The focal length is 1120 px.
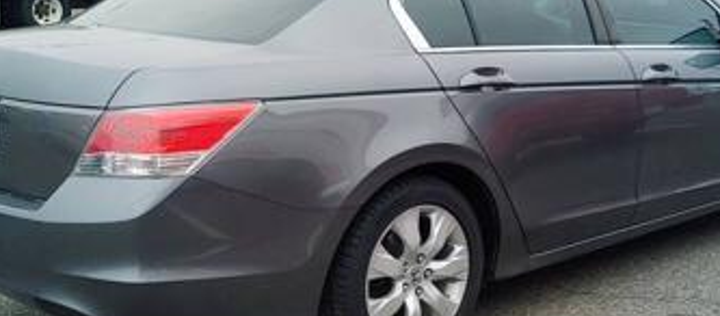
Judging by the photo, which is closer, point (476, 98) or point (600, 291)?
point (476, 98)

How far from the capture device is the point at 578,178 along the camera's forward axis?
4295 millimetres

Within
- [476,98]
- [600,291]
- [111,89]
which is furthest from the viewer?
[600,291]

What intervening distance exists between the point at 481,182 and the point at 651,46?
4.09 ft

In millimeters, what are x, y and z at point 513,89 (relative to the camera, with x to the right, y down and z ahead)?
(556, -247, 4019)

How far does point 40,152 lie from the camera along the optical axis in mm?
3389

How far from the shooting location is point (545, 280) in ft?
16.1

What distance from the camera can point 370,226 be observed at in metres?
3.59

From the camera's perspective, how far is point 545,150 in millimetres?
4138

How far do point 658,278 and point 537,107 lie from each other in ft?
4.20

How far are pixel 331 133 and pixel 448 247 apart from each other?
0.71 meters

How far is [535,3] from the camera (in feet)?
14.2

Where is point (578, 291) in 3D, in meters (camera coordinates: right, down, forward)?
(0.94, 0.57, 4.75)

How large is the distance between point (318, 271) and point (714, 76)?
235 cm

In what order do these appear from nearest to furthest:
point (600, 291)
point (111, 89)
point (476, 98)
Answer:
point (111, 89) → point (476, 98) → point (600, 291)

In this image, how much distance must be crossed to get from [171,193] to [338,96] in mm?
634

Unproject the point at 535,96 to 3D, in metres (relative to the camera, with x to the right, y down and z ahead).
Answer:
(0.65, -0.23, 4.09)

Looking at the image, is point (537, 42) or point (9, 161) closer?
point (9, 161)

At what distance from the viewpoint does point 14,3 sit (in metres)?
15.5

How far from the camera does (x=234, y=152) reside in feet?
10.8

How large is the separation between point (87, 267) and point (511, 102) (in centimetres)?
162

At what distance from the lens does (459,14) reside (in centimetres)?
404
